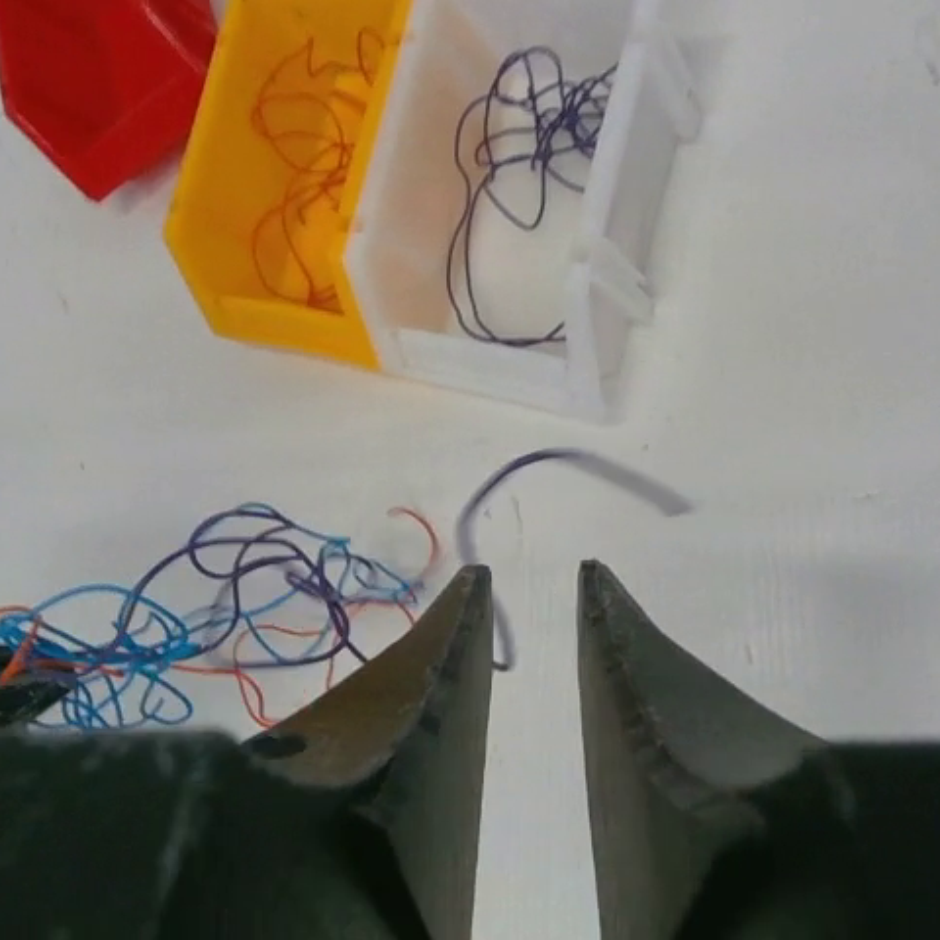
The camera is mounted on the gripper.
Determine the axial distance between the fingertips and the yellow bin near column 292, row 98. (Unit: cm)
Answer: 37.6
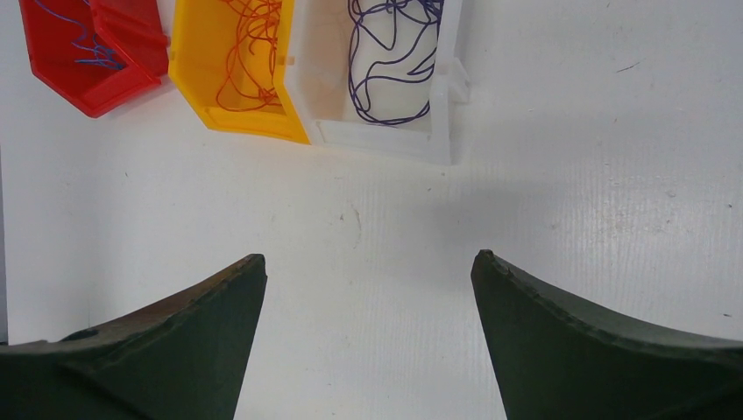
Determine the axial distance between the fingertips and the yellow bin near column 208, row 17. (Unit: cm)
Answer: 26.4
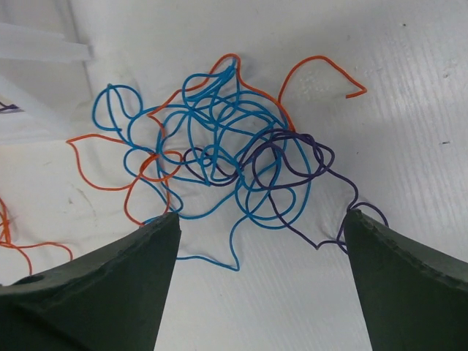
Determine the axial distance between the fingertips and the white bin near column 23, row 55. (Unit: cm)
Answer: 8.3
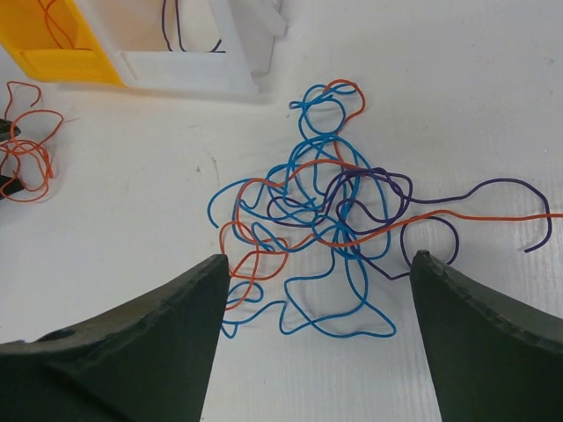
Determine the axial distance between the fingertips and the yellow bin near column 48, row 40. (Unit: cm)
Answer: 25.7
